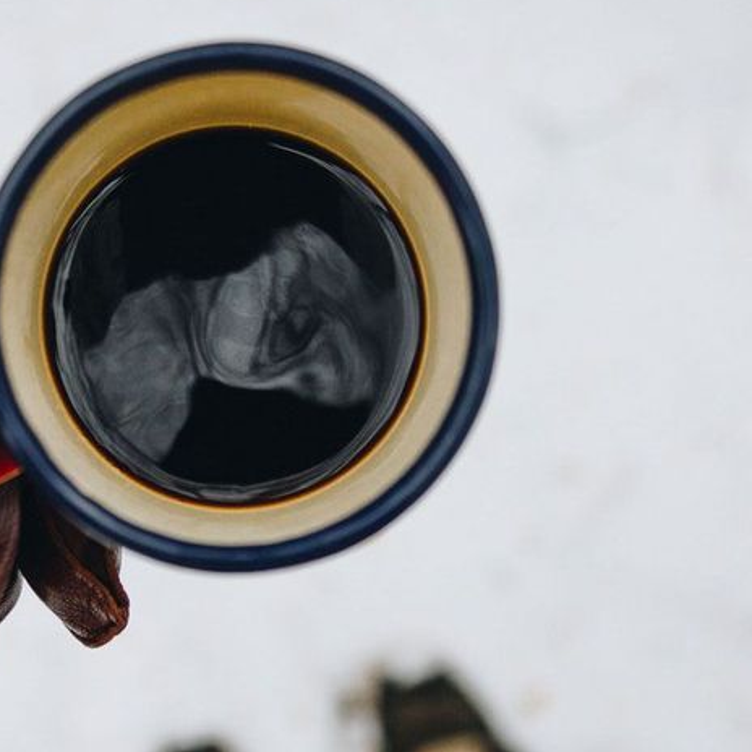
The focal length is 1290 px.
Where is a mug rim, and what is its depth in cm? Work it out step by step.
Location: (457, 213)
Edge pixels: (221, 569), (252, 44)
Size in pixels = sqrt((252 - 221)^2 + (569 - 44)^2) = 526 px
Real size ≈ 9.1 cm
Distance = focal length * real size / size in pixels = 1290 * 9.1 / 526 = 22.3 cm
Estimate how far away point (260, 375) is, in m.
0.253
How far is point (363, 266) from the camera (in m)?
0.252
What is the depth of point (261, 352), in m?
0.254
